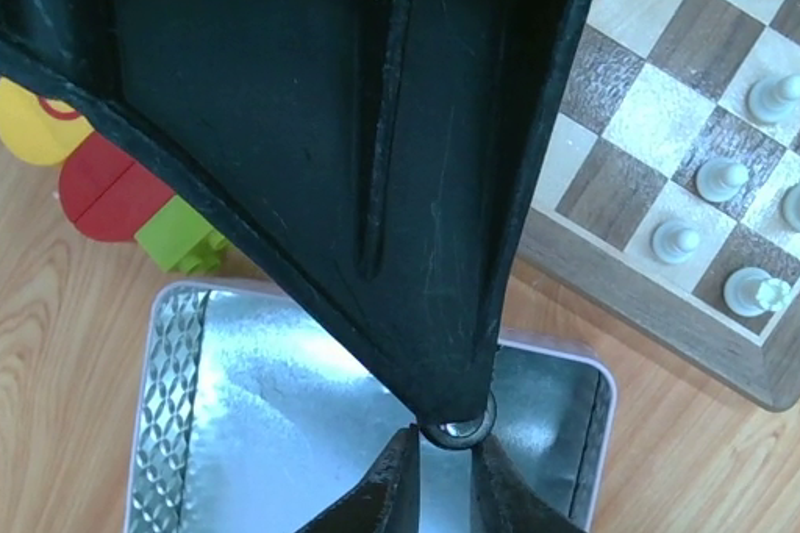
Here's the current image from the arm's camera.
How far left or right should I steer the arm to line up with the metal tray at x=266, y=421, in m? Left by 0.080 m
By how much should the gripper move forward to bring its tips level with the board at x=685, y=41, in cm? About 15.9 cm
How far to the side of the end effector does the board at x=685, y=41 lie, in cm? Right by 8.4 cm
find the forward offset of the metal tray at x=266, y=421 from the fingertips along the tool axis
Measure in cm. About 8.6 cm
